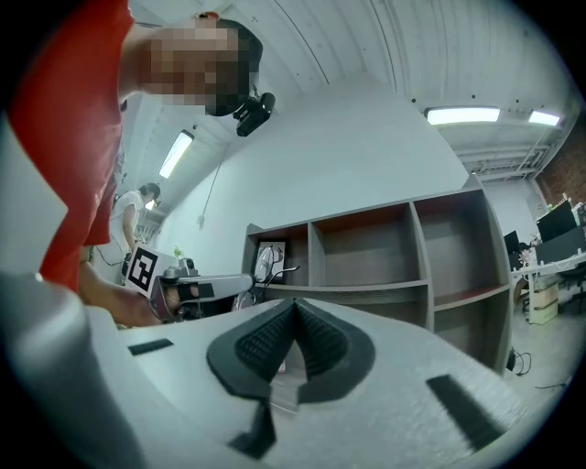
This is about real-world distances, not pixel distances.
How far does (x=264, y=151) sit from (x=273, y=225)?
767 mm

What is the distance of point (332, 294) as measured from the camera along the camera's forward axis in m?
0.445

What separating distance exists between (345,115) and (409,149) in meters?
0.513

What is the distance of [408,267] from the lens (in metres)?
0.355

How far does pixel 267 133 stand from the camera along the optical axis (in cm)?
120.2

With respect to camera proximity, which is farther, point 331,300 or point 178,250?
point 178,250

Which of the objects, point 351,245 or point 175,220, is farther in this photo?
point 175,220

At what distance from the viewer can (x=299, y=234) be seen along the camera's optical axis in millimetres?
560

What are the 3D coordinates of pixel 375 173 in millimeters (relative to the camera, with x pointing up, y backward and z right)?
(251, -525, 356)

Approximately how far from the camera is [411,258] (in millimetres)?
343

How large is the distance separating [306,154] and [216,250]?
37.28 inches

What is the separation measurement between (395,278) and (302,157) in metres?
0.795

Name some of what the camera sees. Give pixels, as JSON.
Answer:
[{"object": "glasses", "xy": [265, 265]}]

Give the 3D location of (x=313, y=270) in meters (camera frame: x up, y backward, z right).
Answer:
(-0.117, -0.400, 0.059)

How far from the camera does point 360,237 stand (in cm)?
46.7

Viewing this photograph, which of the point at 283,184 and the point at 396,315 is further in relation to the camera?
the point at 283,184

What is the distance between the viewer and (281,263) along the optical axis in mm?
578

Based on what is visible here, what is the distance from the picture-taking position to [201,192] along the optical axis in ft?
5.482
